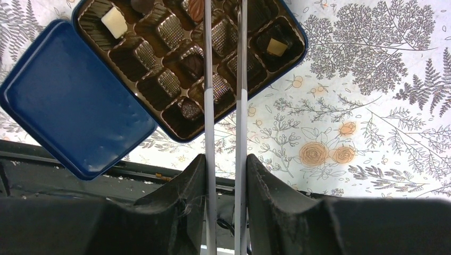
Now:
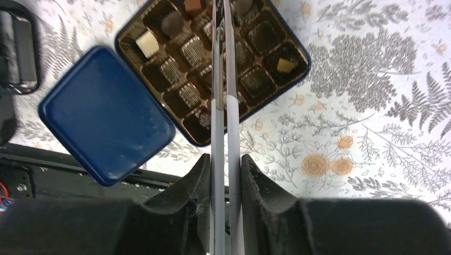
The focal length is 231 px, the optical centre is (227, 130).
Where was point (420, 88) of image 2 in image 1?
[435, 67]
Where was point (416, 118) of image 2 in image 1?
[427, 100]
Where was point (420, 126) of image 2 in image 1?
[431, 109]
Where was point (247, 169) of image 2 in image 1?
on the gripper
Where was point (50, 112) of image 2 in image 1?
[13, 100]
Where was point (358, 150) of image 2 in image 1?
[361, 137]
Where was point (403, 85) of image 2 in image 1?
[416, 64]
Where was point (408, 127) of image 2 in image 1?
[418, 111]
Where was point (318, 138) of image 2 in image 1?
[318, 125]
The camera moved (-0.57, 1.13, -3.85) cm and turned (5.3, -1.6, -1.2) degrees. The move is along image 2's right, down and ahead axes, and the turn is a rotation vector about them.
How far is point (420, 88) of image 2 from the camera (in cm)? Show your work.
Match in image 1: (435, 67)
Lens distortion: small
With the camera's turn undone = (435, 67) rotated by (-5.3, 1.6, 1.2) degrees = (444, 93)
Disparity in x = 444 − 420 = 24 px
Pixels from centre = 444 − 227 = 217 px
Depth = (focal length × move right − pixels from centre × move ahead) / disparity = (231 × (-0.57) − 217 × (-3.85)) / 24 = (-131.67 − (-835.45)) / 24 = 703.78 / 24 = 29.3 cm
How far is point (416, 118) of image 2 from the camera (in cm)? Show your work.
Match in image 1: (427, 100)
Lens distortion: small
With the camera's turn undone = (427, 100) rotated by (-5.3, 1.6, 1.2) degrees = (437, 125)
Disparity in x = 437 − 416 = 21 px
Pixels from centre = 437 − 227 = 210 px
Depth = (focal length × move right − pixels from centre × move ahead) / disparity = (231 × (-0.57) − 210 × (-3.85)) / 21 = (-131.67 − (-808.5)) / 21 = 676.83 / 21 = 32.2 cm
